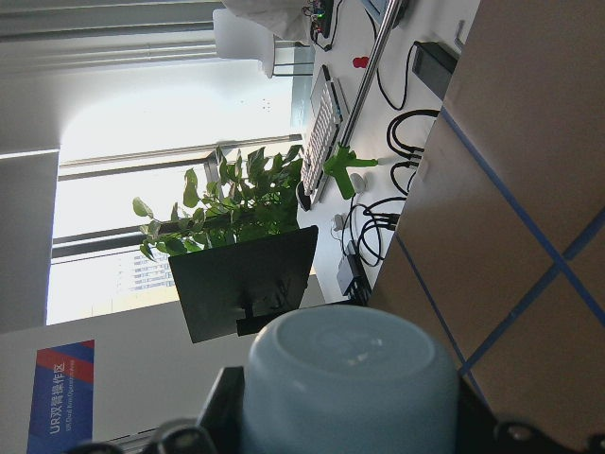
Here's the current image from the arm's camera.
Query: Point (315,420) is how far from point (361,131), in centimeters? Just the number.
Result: 92.9
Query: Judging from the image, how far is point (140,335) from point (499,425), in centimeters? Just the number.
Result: 260.1
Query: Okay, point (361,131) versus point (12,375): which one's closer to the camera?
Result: point (361,131)
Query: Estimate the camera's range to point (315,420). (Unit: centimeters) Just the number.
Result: 10.1
